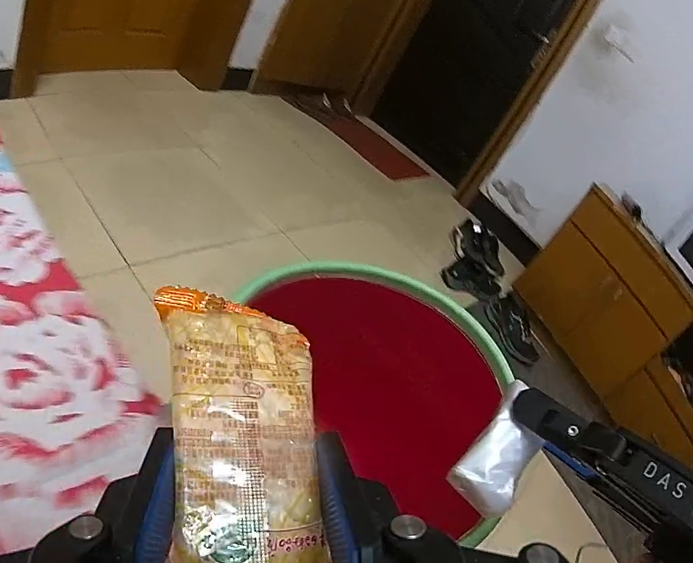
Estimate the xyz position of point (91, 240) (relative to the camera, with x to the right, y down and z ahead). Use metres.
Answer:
(-0.603, -0.109, 0.960)

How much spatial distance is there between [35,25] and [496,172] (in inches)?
83.61

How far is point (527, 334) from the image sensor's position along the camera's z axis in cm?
150.6

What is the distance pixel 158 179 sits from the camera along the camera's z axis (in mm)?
1254

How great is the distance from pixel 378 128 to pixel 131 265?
200.8 cm

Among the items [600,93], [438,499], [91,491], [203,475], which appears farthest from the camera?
[600,93]

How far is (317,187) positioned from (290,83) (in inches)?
36.39

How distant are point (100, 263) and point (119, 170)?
41.8 centimetres

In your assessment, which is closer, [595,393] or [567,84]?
[595,393]

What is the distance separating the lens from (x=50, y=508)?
0.412 ft

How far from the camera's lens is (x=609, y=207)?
4.569ft

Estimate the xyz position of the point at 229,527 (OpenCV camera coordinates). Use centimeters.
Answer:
(-2.6, 5.9, 9.4)

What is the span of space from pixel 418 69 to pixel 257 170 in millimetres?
1442

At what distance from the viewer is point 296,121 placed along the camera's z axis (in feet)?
6.889

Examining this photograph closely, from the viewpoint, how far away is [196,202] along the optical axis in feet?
4.119

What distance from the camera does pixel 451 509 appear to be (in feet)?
1.084

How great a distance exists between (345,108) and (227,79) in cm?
71.9

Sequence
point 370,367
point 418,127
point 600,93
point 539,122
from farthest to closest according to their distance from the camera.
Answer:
point 418,127
point 539,122
point 600,93
point 370,367

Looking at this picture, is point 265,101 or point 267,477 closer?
point 267,477

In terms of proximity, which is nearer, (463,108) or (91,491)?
(91,491)

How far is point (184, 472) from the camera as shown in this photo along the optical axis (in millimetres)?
99

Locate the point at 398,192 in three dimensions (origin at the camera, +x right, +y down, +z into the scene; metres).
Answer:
(0.243, -0.400, 2.013)

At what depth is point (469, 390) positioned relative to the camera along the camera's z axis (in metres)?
0.377
